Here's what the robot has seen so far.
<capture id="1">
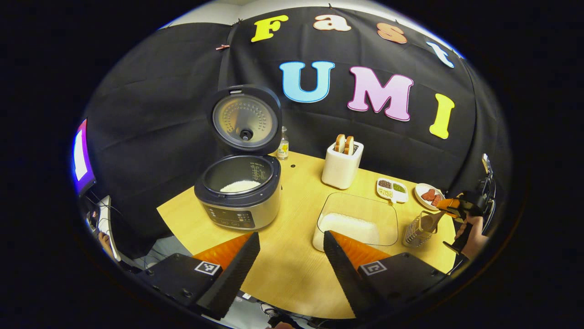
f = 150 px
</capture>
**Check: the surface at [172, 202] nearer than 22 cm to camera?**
No.

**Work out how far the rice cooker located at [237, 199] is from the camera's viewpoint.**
30.4 cm.

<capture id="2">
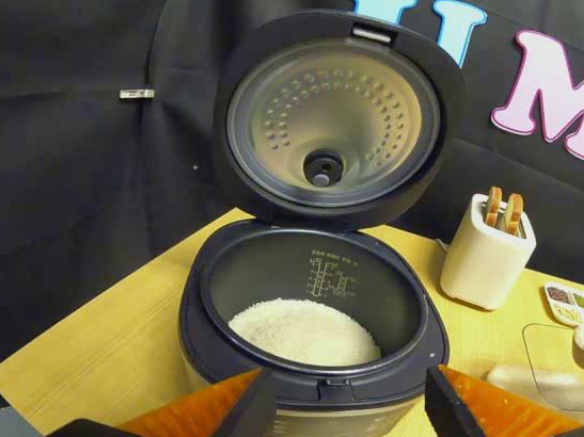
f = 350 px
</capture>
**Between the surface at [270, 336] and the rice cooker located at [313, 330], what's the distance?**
5.4 cm.

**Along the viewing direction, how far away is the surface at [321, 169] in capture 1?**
72.1 cm.

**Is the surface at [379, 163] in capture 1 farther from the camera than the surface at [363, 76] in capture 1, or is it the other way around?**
The surface at [379, 163] in capture 1.

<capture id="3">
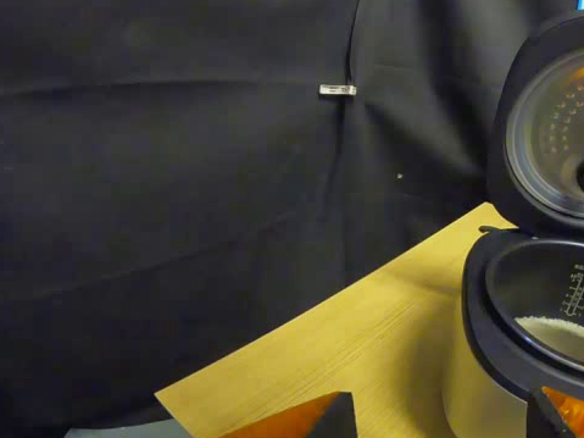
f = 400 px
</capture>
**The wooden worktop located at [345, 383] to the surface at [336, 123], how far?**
74.3 cm.

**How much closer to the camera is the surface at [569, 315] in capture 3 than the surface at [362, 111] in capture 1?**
33.0 cm.

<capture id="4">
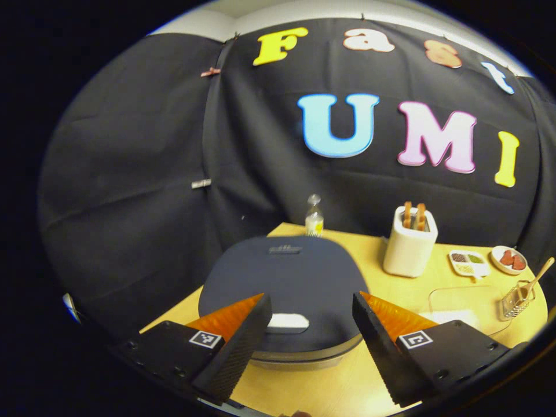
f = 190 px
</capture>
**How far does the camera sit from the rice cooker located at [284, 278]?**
23.6 cm.

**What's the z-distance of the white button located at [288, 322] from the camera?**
16.2 cm.

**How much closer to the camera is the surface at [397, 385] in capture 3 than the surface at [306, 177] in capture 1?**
30.0 cm.

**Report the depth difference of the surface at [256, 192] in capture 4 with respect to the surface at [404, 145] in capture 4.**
34.3 cm.

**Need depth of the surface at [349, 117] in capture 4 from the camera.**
61.1 cm.

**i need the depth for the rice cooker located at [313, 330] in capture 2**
36.3 cm.

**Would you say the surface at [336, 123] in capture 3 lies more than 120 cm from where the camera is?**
No.

